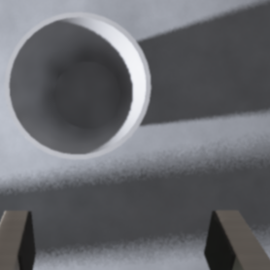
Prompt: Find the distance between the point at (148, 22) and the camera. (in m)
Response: 0.290 meters.

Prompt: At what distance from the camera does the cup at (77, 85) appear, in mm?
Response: 284 millimeters.

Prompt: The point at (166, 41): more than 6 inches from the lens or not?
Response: Yes.

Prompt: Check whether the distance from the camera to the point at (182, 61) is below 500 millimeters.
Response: Yes.

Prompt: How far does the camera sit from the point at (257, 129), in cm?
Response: 30.0 centimeters.

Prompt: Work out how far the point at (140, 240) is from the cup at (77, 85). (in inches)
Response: 5.6 inches.

